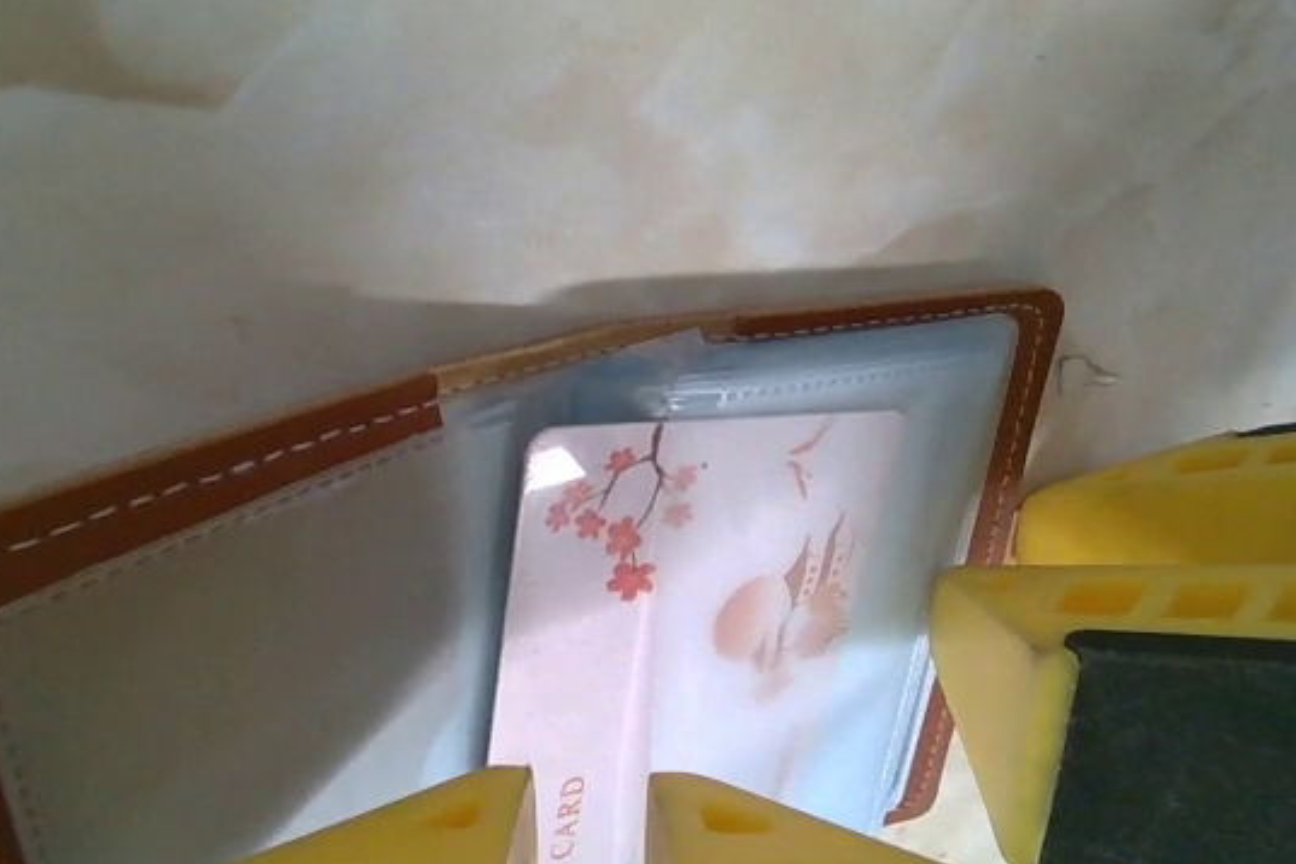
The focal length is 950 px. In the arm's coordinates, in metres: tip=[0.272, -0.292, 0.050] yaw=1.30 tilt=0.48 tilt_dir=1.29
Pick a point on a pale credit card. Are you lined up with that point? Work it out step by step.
Pale credit card: at (698, 561)
Spot straight below the gripper: (508, 691)
Offset right in the image ≈ 0.025 m
Offset up in the image ≈ 0.011 m
Image right, in the arm's axes = (cos(yaw), sin(yaw)) = (cos(1.30), sin(1.30)) = (0.267, 0.964)
Image up, in the arm's axes = (-sin(yaw), cos(yaw)) = (-0.964, 0.267)
Move = offset right × image right + offset up × image up = 0.025 × (0.267, 0.964) + 0.011 × (-0.964, 0.267) = (-0.004, 0.027) m
Target = tip + move = (0.272, -0.292) + (-0.004, 0.027) = (0.268, -0.265) m
Distance to move = √((-0.004)² + 0.027²) = 0.027 m
Lined up (within 0.02 m)? 0.027 ≥ 0.02, so no
